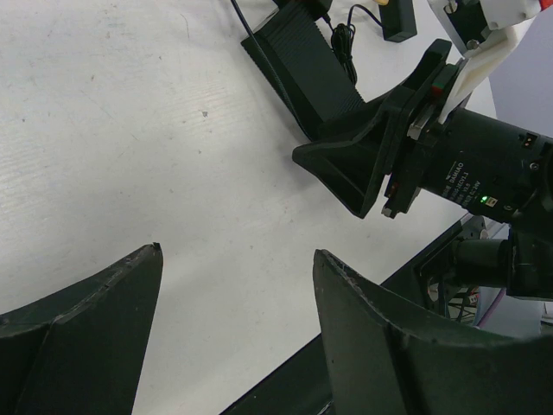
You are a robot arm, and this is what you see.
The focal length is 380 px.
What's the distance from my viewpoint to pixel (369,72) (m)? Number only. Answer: 0.437
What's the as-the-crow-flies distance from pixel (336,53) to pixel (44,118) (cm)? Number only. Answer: 27.6
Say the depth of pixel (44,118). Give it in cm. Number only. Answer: 21.8
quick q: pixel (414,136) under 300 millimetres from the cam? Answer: yes
